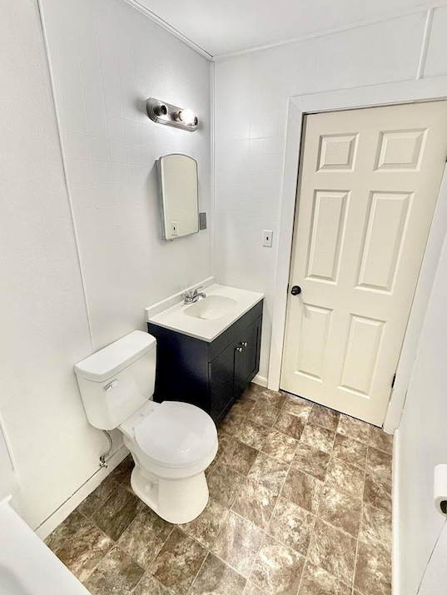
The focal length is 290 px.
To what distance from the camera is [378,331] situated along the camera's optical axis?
1751mm

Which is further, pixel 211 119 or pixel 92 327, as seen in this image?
pixel 211 119

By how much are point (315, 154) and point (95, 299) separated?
142 cm

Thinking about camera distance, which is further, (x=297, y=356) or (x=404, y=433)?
(x=297, y=356)

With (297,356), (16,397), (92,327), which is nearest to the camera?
(16,397)

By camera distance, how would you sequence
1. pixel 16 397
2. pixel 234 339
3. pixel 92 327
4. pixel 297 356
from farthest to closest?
1. pixel 297 356
2. pixel 234 339
3. pixel 92 327
4. pixel 16 397

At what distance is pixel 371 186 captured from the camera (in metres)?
1.50

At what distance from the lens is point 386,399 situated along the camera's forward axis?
1.88m

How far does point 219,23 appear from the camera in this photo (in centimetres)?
134

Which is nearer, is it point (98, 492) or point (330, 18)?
point (330, 18)

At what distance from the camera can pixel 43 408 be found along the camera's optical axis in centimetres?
126

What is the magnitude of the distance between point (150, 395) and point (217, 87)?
1.91 metres

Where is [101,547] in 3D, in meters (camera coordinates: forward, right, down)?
(1.34, -0.53, 1.08)

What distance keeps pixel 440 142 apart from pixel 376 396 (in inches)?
58.6

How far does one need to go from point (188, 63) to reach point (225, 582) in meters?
2.50

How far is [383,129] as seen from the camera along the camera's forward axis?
140cm

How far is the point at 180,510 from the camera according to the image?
1429mm

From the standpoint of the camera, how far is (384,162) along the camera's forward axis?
56.7 inches

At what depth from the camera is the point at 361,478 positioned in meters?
1.64

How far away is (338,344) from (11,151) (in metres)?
1.93

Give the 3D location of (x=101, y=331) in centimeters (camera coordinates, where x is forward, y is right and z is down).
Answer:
(144, -60, 16)

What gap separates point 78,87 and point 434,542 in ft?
6.31

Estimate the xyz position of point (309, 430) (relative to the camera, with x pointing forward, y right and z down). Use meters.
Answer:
(1.94, 0.56, 0.85)
